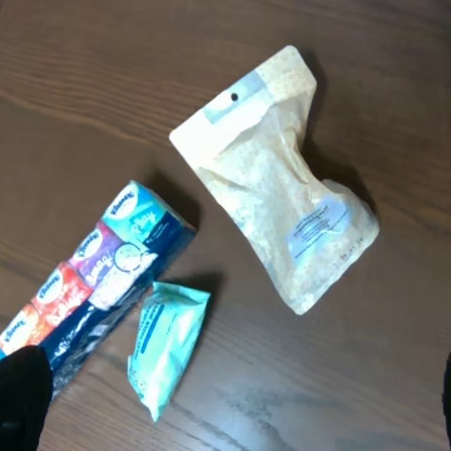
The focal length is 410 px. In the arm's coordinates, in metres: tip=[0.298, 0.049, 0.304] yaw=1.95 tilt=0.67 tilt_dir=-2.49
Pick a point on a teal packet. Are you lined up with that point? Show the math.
Teal packet: pixel (173, 307)
Spot straight below the gripper: (282, 320)
Gap right in the image ≈ -0.097 m
Gap up in the image ≈ 0.011 m
Image right, in the arm's axes = (cos(yaw), sin(yaw)) = (cos(1.95), sin(1.95)) = (-0.370, 0.929)
Image up, in the arm's axes = (-sin(yaw), cos(yaw)) = (-0.929, -0.370)
Move = gap right × image right + gap up × image up = -0.097 × (-0.370, 0.929) + 0.011 × (-0.929, -0.370) = (0.026, -0.094) m
Goal = tip + move = (0.298, 0.049) + (0.026, -0.094) = (0.324, -0.045) m
Distance to move = √(0.026² + (-0.094)²) = 0.098 m
Lined up (within 0.02 m)? 0.098 ≥ 0.02, so no
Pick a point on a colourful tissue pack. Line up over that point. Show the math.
Colourful tissue pack: pixel (98, 282)
Spot straight below the gripper: (282, 320)
Gap right in the image ≈ -0.168 m
Gap up in the image ≈ 0.033 m
Image right, in the arm's axes = (cos(yaw), sin(yaw)) = (cos(1.95), sin(1.95)) = (-0.370, 0.929)
Image up, in the arm's axes = (-sin(yaw), cos(yaw)) = (-0.929, -0.370)
Move = gap right × image right + gap up × image up = -0.168 × (-0.370, 0.929) + 0.033 × (-0.929, -0.370) = (0.032, -0.168) m
Goal = tip + move = (0.298, 0.049) + (0.032, -0.168) = (0.330, -0.119) m
Distance to move = √(0.032² + (-0.168)²) = 0.171 m
Lined up before the move (within 0.02 m)? 0.171 ≥ 0.02, so no
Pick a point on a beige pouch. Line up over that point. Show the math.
Beige pouch: pixel (307, 224)
Spot straight below the gripper: (282, 320)
Gap right in the image ≈ 0.026 m
Gap up in the image ≈ 0.084 m
Image right, in the arm's axes = (cos(yaw), sin(yaw)) = (cos(1.95), sin(1.95)) = (-0.370, 0.929)
Image up, in the arm's axes = (-sin(yaw), cos(yaw)) = (-0.929, -0.370)
Move = gap right × image right + gap up × image up = 0.026 × (-0.370, 0.929) + 0.084 × (-0.929, -0.370) = (-0.088, -0.007) m
Goal = tip + move = (0.298, 0.049) + (-0.088, -0.007) = (0.210, 0.042) m
Distance to move = √((-0.088)² + (-0.007)²) = 0.088 m
Lined up before the move (within 0.02 m)? 0.088 ≥ 0.02, so no
